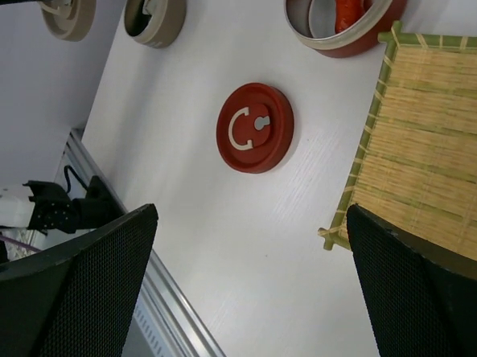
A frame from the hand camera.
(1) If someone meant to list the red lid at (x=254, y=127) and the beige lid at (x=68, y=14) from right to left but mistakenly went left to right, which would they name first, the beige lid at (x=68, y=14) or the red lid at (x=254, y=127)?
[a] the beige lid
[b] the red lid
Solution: [a] the beige lid
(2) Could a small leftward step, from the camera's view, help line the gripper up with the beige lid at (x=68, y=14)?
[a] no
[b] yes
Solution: [b] yes
